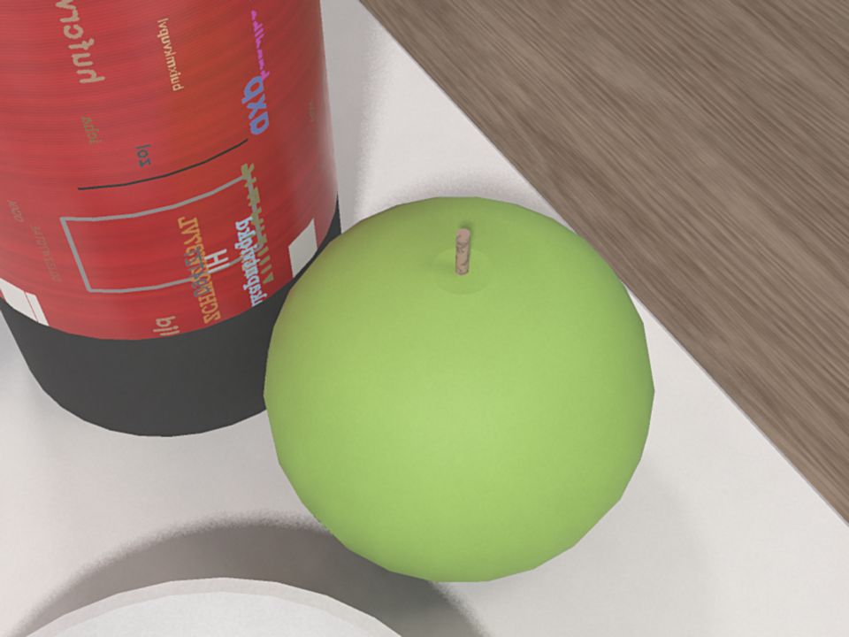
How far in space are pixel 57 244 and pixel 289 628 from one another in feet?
0.290

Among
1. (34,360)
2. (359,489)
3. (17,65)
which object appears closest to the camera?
(17,65)

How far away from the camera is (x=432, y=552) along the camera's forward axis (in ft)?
0.684

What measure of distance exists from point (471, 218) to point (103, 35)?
3.02 inches

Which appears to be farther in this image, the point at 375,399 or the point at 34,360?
the point at 34,360

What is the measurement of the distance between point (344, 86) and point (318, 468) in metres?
0.178

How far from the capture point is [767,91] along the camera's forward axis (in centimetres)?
177.0

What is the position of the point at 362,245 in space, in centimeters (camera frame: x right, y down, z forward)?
(-1.2, -1.4, 21.7)

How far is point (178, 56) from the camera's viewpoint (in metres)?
0.189

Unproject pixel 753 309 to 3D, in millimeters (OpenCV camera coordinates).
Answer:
(445, -13, 1494)

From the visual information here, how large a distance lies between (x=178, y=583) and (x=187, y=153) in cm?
8.4

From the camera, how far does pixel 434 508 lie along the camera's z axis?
7.90 inches

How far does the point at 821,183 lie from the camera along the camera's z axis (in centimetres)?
164.1

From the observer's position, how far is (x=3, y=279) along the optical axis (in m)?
0.238

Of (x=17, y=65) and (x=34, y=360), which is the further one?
(x=34, y=360)

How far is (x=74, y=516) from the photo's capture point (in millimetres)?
260

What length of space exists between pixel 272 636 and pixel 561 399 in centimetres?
7.6

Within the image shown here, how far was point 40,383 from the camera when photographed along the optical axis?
27.9cm

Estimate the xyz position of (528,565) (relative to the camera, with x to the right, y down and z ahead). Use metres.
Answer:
(0.021, 0.049, 0.220)

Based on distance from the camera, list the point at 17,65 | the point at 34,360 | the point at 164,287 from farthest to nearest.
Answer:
the point at 34,360 > the point at 164,287 > the point at 17,65

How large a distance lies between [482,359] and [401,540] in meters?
0.039

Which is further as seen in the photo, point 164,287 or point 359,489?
point 164,287

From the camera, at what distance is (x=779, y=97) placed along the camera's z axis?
176.0 centimetres
